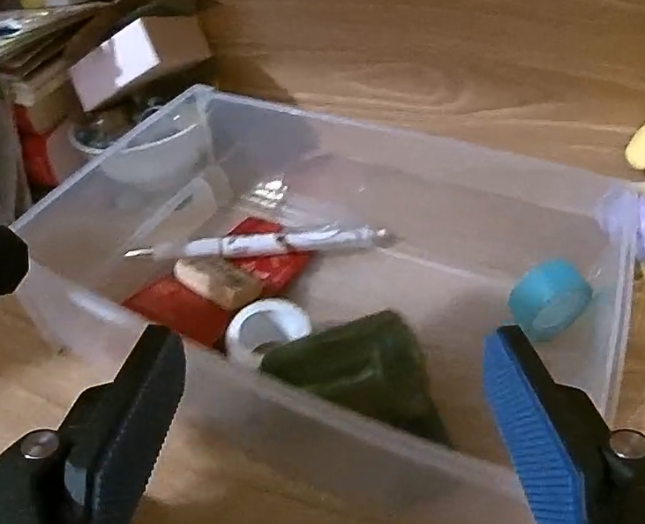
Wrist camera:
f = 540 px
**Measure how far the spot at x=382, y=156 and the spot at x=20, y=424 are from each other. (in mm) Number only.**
236

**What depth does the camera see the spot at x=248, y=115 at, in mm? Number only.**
308

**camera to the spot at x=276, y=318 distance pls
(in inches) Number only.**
10

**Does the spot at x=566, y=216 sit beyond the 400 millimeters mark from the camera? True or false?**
false

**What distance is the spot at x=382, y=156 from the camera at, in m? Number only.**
0.28

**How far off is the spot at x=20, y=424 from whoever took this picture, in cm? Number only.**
24

